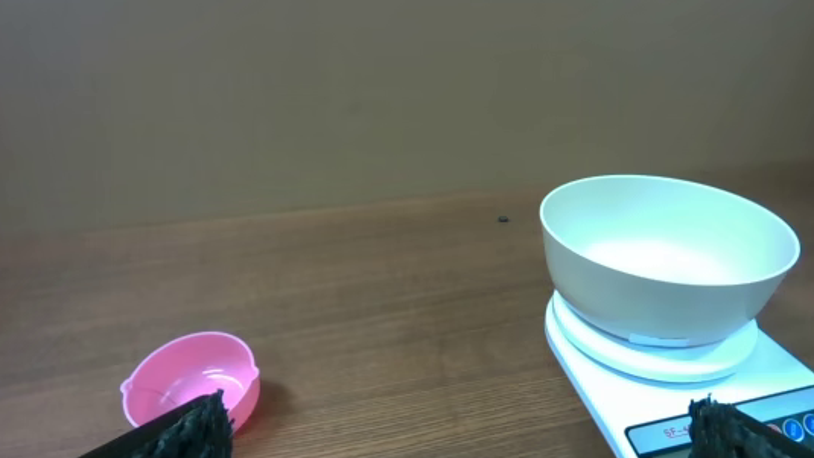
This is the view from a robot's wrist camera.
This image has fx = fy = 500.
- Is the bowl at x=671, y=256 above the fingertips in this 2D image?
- Yes.
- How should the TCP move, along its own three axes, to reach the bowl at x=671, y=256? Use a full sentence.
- The fingertips will meet the bowl at x=671, y=256 after a gripper-frame move of 166 mm right, 111 mm down and 293 mm forward.
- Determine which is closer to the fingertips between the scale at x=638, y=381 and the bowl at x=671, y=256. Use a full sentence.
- Considering the scale at x=638, y=381 and the bowl at x=671, y=256, the one nearest the gripper tips turns out to be the scale.
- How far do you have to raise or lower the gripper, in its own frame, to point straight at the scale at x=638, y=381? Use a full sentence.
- In the tool frame, the vertical correction needed to align with the scale at x=638, y=381 is 139 mm down.
